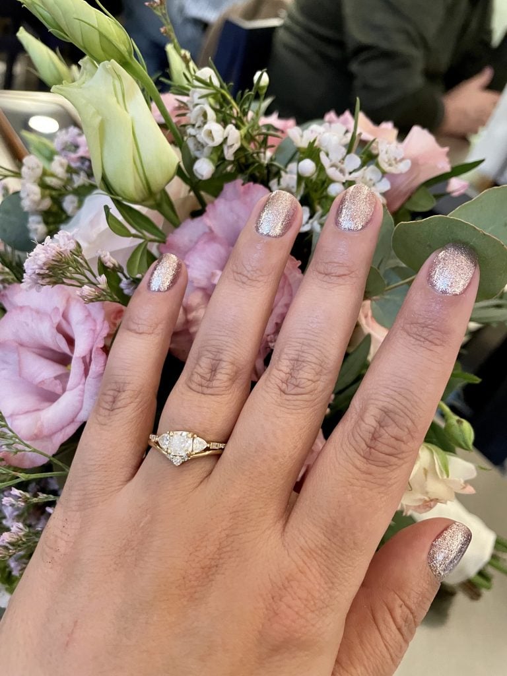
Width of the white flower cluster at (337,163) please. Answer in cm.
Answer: About 4 cm.
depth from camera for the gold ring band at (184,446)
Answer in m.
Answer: Depth: 0.22 m.
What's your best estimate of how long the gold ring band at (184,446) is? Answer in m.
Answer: around 0.02 m
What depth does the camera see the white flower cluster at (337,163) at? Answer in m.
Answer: Estimated at 0.23 m.
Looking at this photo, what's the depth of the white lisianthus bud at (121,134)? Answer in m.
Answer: Somewhere near 0.20 m.
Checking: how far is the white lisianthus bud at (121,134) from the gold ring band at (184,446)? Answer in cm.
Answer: Close to 9 cm.
